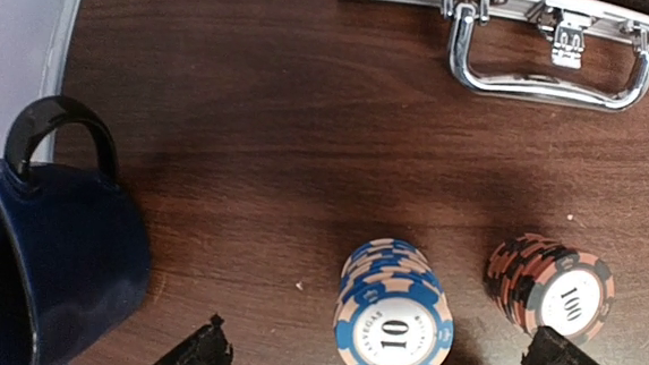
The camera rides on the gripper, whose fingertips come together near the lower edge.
jaws-to-dark blue mug at (x=74, y=239) translation (meters):
left by 0.108; up by 0.016; forward by 0.019
